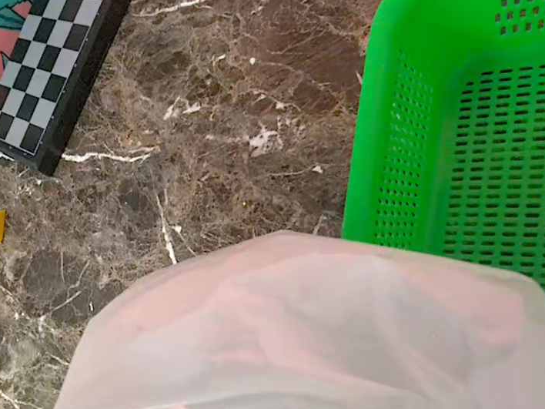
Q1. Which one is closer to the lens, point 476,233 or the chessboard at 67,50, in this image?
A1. Point 476,233

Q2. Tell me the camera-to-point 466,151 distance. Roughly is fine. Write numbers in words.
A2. Forty-six centimetres

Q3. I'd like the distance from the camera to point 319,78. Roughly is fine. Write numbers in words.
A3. Fifty-three centimetres

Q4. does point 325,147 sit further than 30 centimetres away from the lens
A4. Yes

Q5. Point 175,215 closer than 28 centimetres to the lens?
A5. No

